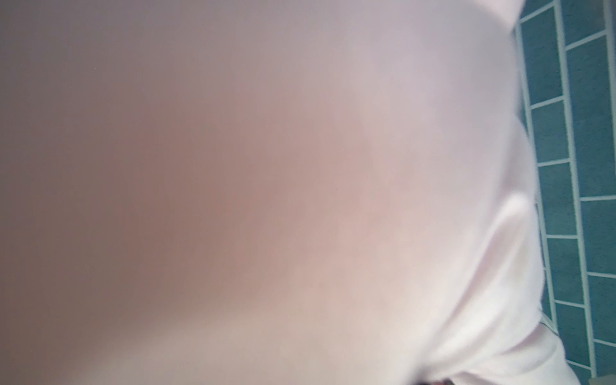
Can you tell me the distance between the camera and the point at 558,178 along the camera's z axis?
35.7 cm

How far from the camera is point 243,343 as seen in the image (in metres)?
0.120

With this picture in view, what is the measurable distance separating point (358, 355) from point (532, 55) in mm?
480

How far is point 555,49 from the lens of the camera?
0.315 m

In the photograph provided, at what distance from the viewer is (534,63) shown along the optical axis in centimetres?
33.4

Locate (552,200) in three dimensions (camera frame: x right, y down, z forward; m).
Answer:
(0.429, 0.004, 0.370)

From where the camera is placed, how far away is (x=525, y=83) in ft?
1.149

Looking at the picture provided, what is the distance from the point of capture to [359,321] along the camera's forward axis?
136 millimetres

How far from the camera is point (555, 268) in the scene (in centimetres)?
39.6

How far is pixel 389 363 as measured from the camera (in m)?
0.068

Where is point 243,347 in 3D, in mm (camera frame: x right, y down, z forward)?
(-34, 79, 120)

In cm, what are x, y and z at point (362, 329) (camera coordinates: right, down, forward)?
(3.7, 7.9, 13.7)

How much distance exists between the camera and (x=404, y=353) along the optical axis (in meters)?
0.142
